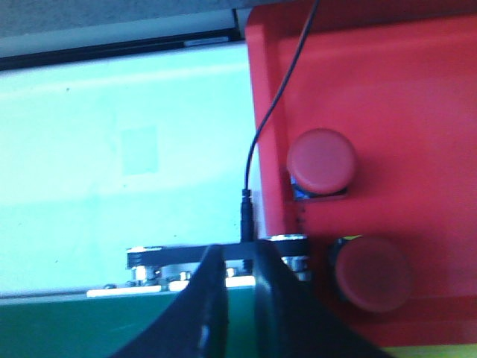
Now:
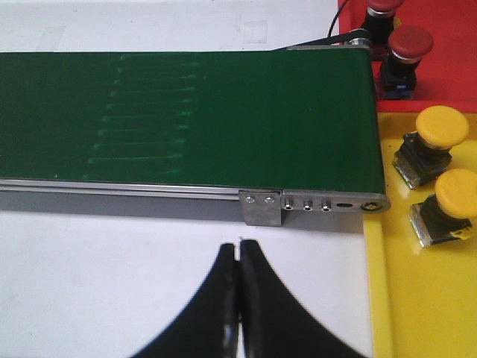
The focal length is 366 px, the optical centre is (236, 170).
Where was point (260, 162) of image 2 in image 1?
out of view
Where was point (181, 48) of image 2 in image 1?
[32, 191]
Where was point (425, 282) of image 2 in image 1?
out of view
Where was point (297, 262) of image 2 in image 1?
out of view
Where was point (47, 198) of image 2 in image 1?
out of view
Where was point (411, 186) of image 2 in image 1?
out of view
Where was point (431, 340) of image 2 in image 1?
out of view
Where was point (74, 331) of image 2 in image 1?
out of view
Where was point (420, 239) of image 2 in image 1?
out of view
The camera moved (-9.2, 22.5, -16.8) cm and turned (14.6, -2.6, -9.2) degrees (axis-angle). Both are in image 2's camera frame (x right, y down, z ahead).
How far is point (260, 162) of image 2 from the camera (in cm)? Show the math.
Same point in image 1: out of view, so can't triangulate
Estimated depth ≈ 29.2 cm
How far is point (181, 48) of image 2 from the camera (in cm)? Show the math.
Same point in image 1: (32, 191)
Lens distortion: small
Corrected for the turn = (32, 191) rotated by (-14.6, 2.6, 9.2) degrees = (38, 253)
Disparity in y = 253 − 48 = 205 px
Pixels from centre = 253 − 170 = 83 px
Depth = (focal length × move down − pixels from centre × move ahead) ÷ disparity = (366 × 22.5 − 83 × (-16.8)) ÷ 205 = (8235 − (-1394.4)) ÷ 205 = 9629.4 ÷ 205 = 47.0 cm
